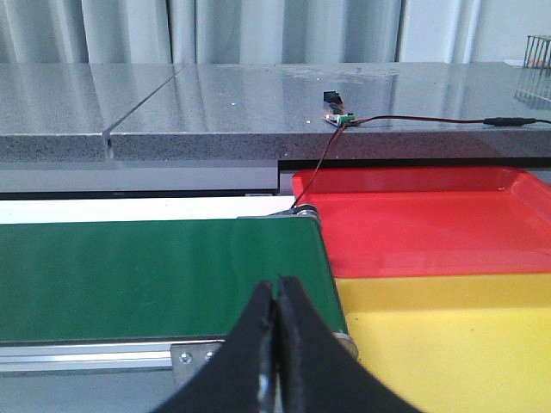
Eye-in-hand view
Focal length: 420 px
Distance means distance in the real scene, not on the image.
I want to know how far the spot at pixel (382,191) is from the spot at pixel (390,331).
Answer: Just about 272 millimeters.
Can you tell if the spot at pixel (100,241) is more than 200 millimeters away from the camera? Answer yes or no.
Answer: Yes.
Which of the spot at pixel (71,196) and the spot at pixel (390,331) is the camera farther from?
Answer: That's the spot at pixel (71,196).
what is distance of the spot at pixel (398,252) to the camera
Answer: It's 454 millimeters away.
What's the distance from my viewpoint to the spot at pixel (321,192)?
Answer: It's roughly 587 millimeters from the lens.
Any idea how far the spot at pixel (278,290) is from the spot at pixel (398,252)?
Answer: The distance is about 369 millimeters.
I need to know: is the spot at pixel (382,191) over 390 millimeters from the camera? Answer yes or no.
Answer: Yes.
